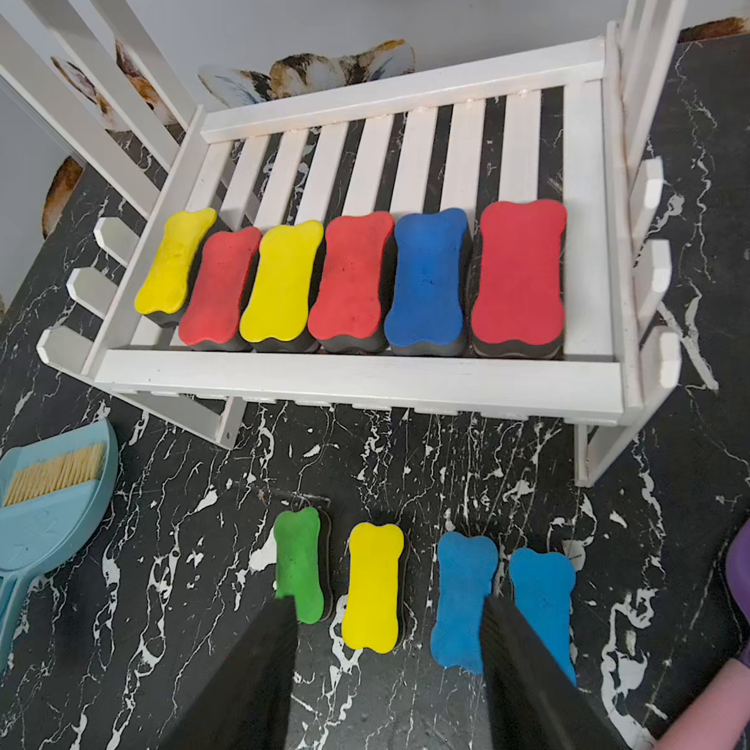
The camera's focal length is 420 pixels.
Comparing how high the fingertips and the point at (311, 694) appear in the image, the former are higher.
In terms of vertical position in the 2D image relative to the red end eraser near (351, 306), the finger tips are further down.
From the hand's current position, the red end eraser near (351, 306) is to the left.
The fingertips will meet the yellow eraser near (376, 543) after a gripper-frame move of 1 cm to the left, 14 cm down and 15 cm forward.
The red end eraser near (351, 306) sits 20 cm from the camera.
